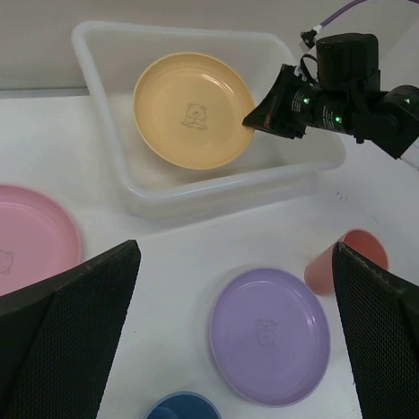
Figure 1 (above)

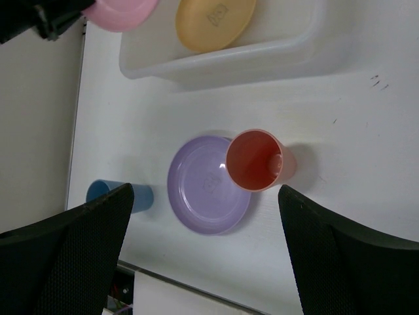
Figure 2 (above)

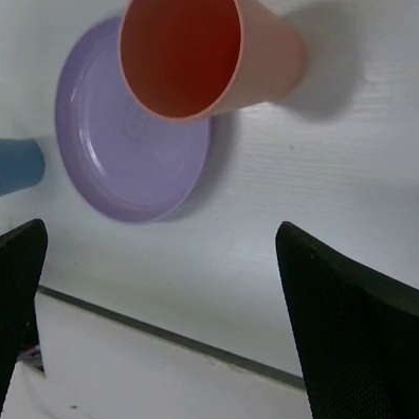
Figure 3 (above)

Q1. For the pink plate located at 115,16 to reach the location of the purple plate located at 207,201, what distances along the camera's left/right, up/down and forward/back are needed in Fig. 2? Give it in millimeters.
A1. right by 143, then down by 318, then forward by 126

